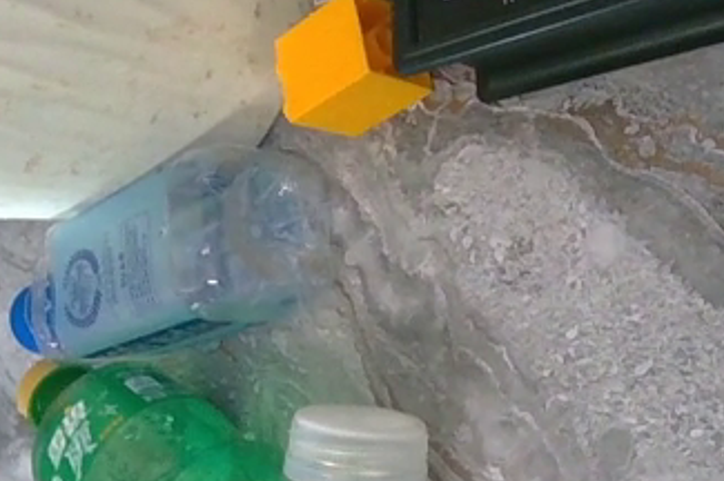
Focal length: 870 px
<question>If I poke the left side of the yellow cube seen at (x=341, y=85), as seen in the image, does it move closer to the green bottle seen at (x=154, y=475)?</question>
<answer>no</answer>
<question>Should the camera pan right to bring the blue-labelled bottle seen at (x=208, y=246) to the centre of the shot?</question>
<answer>no</answer>
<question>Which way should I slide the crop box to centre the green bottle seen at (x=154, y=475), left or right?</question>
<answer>left</answer>
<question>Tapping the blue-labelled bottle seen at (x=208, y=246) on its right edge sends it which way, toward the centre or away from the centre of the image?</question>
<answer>away from the centre</answer>
